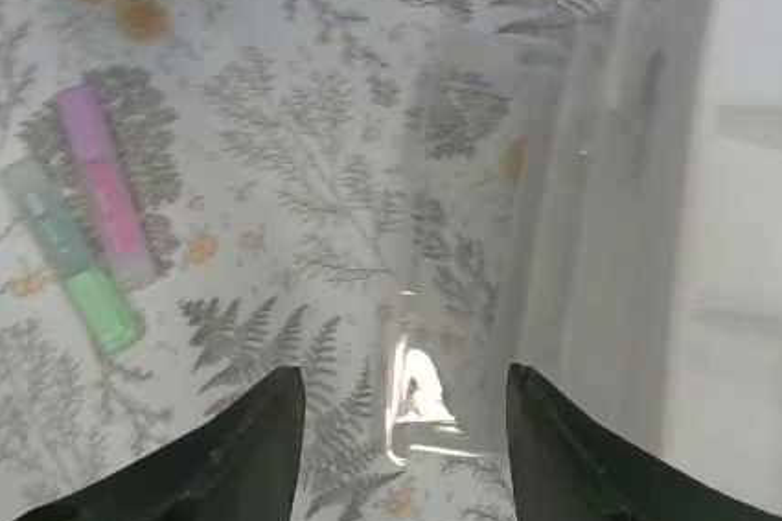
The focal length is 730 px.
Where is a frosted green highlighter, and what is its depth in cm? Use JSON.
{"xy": [102, 304], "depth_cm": 40.2}
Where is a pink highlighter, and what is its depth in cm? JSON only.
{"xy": [89, 135], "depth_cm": 39.5}
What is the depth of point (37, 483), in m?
0.39
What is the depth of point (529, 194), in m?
0.44
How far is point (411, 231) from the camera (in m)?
0.43
